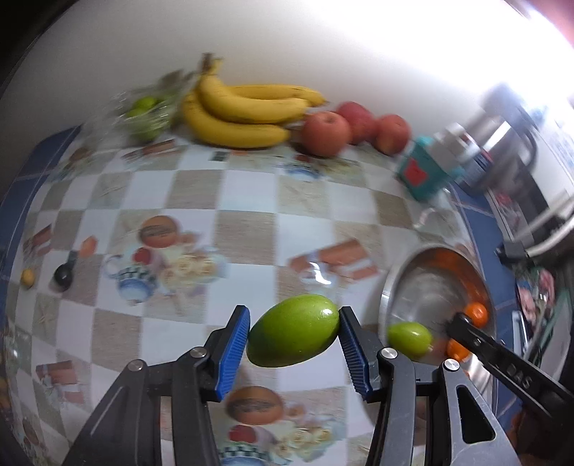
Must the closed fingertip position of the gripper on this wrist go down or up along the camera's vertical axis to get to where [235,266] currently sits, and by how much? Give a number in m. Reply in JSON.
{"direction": "up", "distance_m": 0.021}

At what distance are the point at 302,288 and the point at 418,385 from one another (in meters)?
0.159

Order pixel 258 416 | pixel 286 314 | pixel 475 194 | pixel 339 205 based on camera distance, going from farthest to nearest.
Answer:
pixel 475 194 > pixel 339 205 > pixel 258 416 > pixel 286 314

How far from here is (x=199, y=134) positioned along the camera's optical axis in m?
0.258

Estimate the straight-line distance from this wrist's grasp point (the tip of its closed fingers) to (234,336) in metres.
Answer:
0.047

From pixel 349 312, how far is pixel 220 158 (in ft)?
0.834

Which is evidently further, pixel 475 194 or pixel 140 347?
pixel 475 194

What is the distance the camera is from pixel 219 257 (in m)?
0.212

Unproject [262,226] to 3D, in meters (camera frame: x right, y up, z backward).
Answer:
(-0.030, 0.028, -0.234)

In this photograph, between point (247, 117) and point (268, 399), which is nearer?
point (268, 399)

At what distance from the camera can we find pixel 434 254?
0.243 metres

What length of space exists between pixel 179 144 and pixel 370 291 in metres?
0.327

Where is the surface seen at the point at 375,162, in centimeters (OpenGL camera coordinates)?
(14.3, 15.3, -33.2)

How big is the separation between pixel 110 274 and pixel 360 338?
243 mm

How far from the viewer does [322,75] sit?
0.943 ft

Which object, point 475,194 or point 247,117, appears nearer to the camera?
point 247,117

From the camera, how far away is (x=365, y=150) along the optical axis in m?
0.344

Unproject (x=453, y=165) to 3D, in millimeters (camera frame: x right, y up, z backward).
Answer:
(217, 116, -217)

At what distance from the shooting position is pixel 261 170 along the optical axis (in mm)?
267

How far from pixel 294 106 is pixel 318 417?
14.52 inches

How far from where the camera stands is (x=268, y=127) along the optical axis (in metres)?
0.267

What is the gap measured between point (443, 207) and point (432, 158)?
0.391 ft

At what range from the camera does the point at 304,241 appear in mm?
237

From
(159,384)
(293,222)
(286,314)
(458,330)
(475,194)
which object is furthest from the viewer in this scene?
(475,194)

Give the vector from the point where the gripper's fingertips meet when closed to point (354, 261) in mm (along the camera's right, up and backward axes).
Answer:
(72, 25, -109)

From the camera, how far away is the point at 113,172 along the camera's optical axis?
225 millimetres

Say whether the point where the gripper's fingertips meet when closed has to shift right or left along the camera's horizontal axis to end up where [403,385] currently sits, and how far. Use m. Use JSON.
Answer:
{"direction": "right", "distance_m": 0.038}
